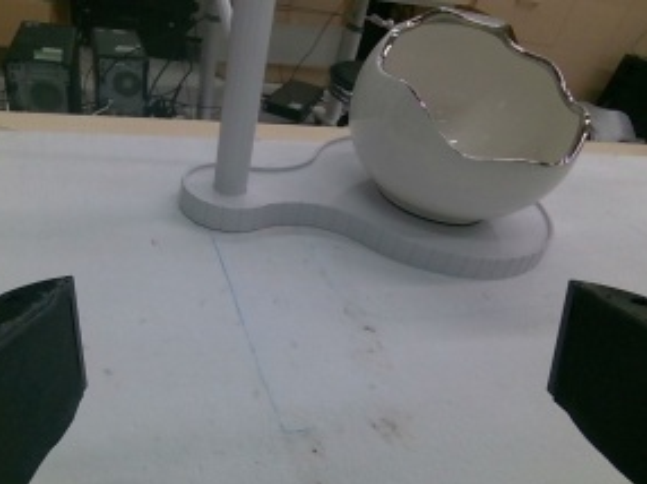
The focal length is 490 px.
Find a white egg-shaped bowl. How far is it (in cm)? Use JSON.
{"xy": [471, 123], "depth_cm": 33.6}
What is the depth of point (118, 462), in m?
0.169
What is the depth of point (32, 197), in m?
0.284
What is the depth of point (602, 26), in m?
2.253
